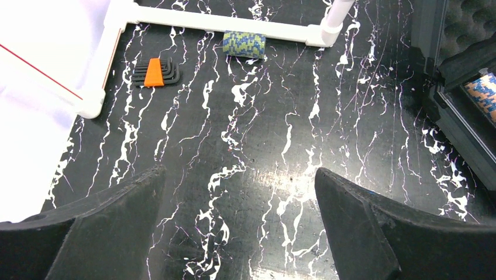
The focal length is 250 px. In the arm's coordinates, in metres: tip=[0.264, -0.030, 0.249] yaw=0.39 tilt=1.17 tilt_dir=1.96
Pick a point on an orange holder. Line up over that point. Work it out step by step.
Orange holder: pixel (155, 72)
Going straight down, the gripper lands at: (243, 200)
Gap right in the image ≈ -0.146 m
Gap up in the image ≈ 0.207 m
Image right, in the arm's axes = (cos(yaw), sin(yaw)) = (cos(0.39), sin(0.39)) = (0.925, 0.380)
Image up, in the arm's axes = (-sin(yaw), cos(yaw)) = (-0.380, 0.925)
Move = gap right · image right + gap up · image up = -0.146 · (0.925, 0.380) + 0.207 · (-0.380, 0.925) = (-0.214, 0.136) m
Target = tip + move = (0.264, -0.030) + (-0.214, 0.136) = (0.050, 0.106) m
Distance to move = √((-0.214)² + 0.136²) = 0.254 m
Lined up before moving (within 0.02 m)? 0.254 ≥ 0.02, so no
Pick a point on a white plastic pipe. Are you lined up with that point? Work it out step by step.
White plastic pipe: pixel (216, 22)
Going straight down, the gripper lands at: (243, 200)
Gap right in the image ≈ -0.044 m
Gap up in the image ≈ 0.293 m
Image right, in the arm's axes = (cos(yaw), sin(yaw)) = (cos(0.39), sin(0.39)) = (0.925, 0.380)
Image up, in the arm's axes = (-sin(yaw), cos(yaw)) = (-0.380, 0.925)
Move = gap right · image right + gap up · image up = -0.044 · (0.925, 0.380) + 0.293 · (-0.380, 0.925) = (-0.152, 0.254) m
Target = tip + move = (0.264, -0.030) + (-0.152, 0.254) = (0.112, 0.224) m
Distance to move = √((-0.152)² + 0.254²) = 0.296 m
Lined up (within 0.02 m)? 0.296 ≥ 0.02, so no
